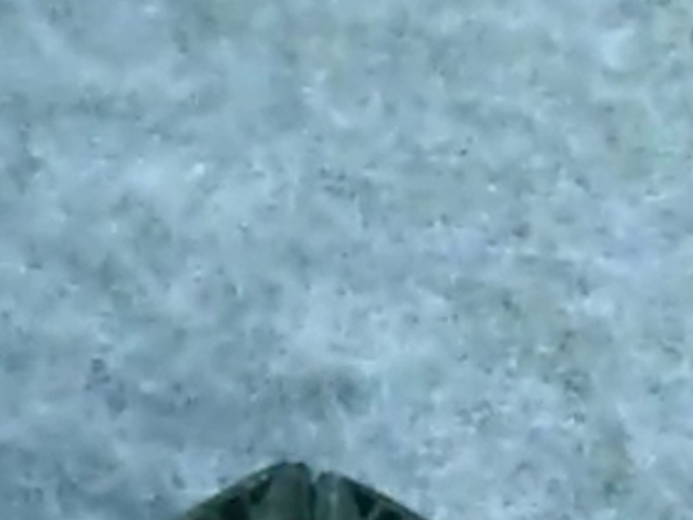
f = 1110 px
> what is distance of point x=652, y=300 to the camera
145 millimeters
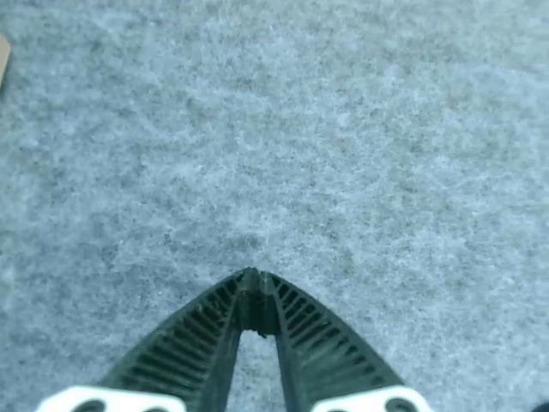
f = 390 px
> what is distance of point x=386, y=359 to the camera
135 millimeters
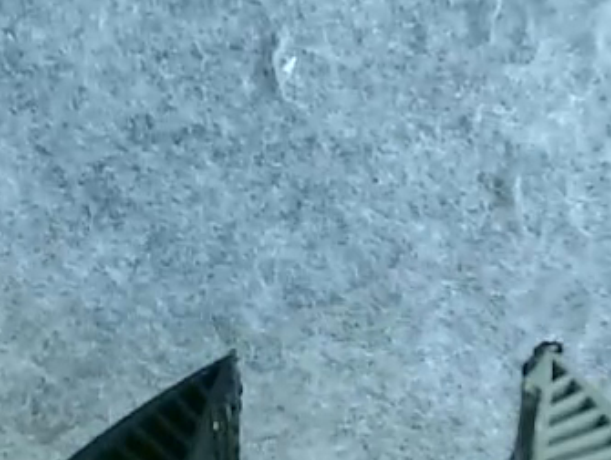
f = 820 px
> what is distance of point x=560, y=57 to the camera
136 millimeters
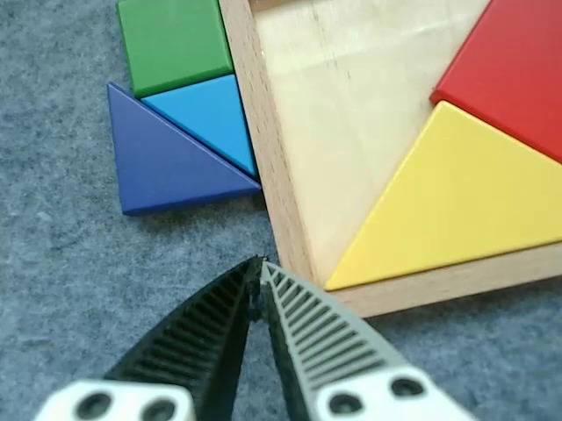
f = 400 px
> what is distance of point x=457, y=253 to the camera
117 millimeters
